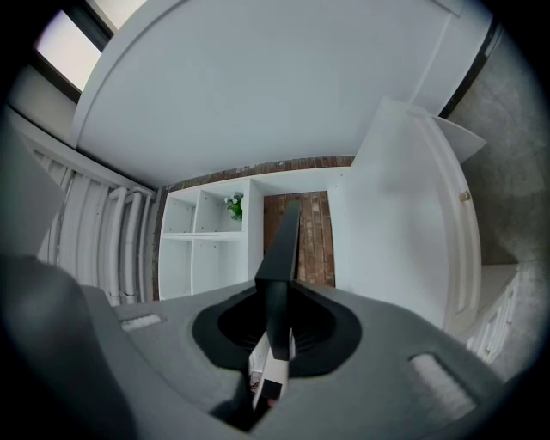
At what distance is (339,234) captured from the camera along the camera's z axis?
2.451 feet

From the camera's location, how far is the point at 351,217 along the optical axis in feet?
2.091

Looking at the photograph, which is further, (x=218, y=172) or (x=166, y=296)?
(x=218, y=172)

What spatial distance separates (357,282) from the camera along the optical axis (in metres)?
0.531

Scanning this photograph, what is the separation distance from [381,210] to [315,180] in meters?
0.417

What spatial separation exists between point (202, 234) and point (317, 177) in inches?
27.92

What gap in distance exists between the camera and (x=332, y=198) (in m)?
0.806

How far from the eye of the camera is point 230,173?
3.697ft

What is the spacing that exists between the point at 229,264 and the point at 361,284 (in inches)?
31.20

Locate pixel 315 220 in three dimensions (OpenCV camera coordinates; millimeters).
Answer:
(271, 16, 878)

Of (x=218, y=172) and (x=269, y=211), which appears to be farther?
(x=218, y=172)

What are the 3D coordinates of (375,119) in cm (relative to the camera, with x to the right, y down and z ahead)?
(33.8, -33.7, 31.8)

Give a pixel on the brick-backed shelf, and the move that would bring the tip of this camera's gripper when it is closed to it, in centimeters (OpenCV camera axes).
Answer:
[304,231], offset (19.9, 3.9, 77.0)

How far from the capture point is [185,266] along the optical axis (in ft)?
2.901

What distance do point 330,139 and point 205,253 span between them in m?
1.143

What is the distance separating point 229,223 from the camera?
0.920 m

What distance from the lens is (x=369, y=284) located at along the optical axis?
1.393 feet

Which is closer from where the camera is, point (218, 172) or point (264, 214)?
point (264, 214)
